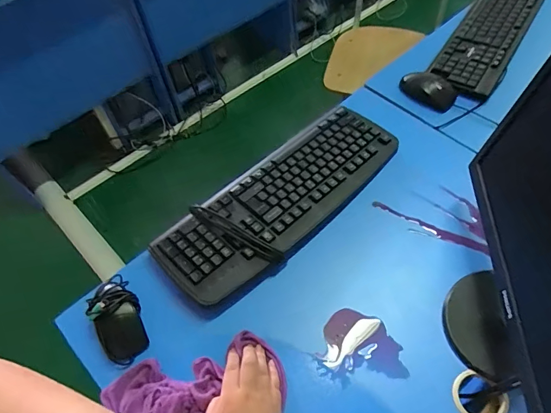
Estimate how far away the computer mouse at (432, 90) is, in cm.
81.0
